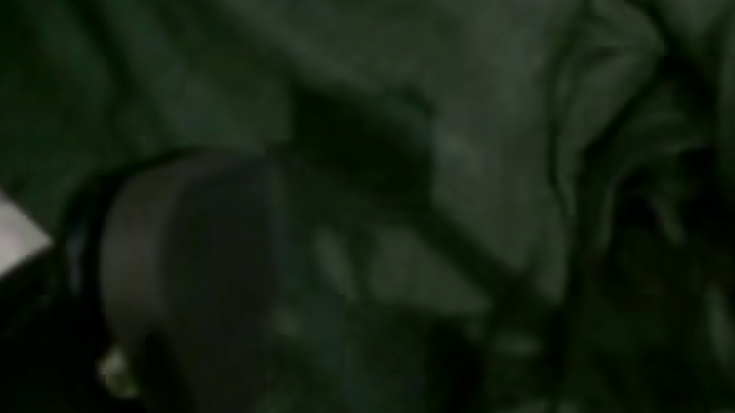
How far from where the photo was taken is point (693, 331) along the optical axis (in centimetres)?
18.4

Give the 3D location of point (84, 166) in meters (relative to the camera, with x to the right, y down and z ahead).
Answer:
(-0.083, -0.011, 0.229)

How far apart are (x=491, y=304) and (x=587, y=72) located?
0.073 meters

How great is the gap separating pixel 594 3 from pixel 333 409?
0.147 m

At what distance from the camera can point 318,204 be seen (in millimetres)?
213

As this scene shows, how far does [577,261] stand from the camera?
0.193 meters

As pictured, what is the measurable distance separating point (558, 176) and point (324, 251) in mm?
74

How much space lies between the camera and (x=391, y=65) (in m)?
0.203

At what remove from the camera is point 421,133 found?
7.92 inches

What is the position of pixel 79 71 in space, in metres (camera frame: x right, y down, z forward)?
(-0.082, -0.039, 0.227)

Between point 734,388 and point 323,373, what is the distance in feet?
0.414

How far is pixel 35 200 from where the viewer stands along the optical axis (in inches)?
9.17

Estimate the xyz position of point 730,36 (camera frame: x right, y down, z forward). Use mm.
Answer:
(97, -46, 172)

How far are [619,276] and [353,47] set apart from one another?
102mm

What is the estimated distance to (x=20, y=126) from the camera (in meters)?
0.232

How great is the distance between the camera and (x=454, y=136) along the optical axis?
199mm

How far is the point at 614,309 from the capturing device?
0.190 metres
